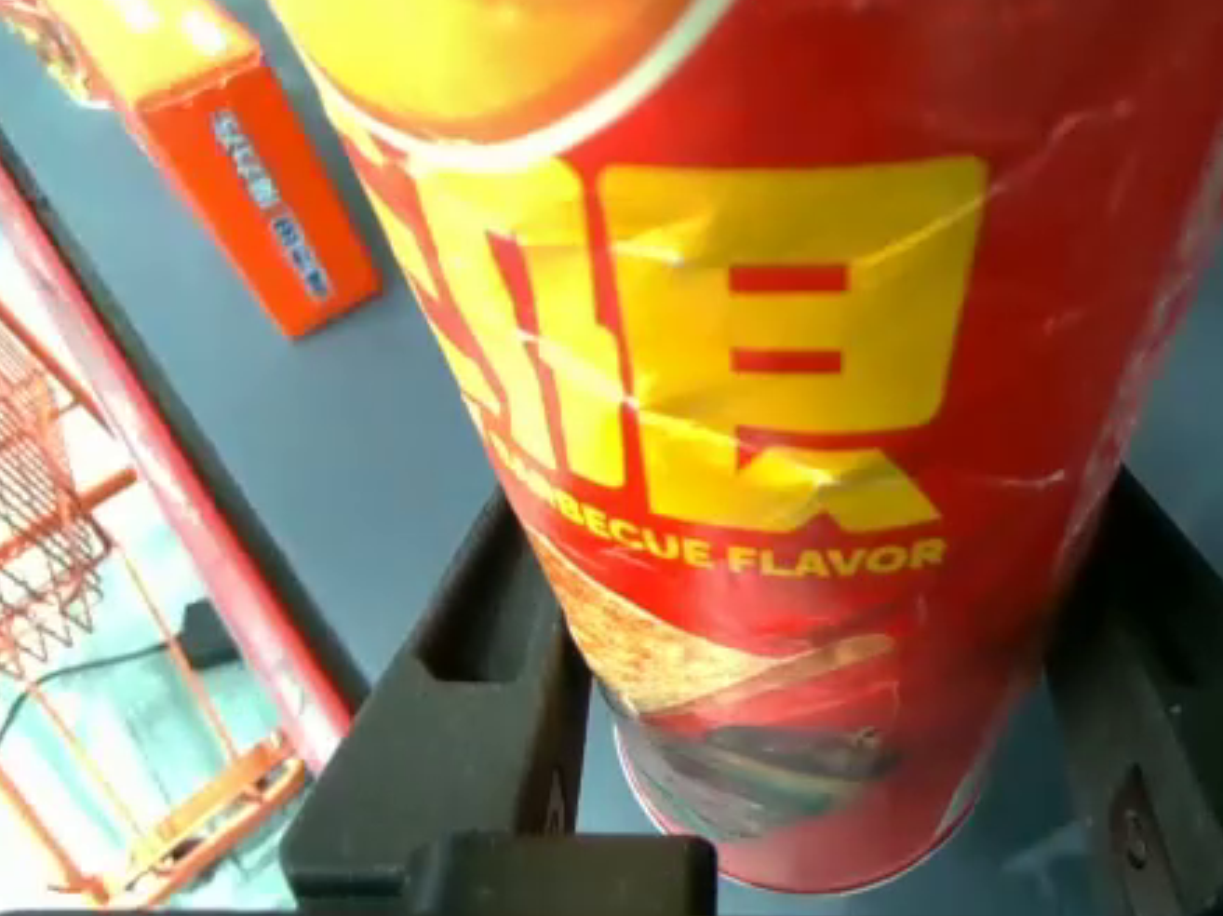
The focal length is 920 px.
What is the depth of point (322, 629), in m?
0.28
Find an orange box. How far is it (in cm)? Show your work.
Pixel: (146, 48)
Opposite edges: (133, 134), (244, 32)
Span in pixels = √((244 - 133)² + (134 - 32)²) = 151 px
Actual span ≈ 4.5 cm
Distance from the camera = focal length × actual span / span in pixels = 920 × 4.5 / 151 = 27.4 cm
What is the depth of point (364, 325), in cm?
36.2
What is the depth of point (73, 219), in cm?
42.8
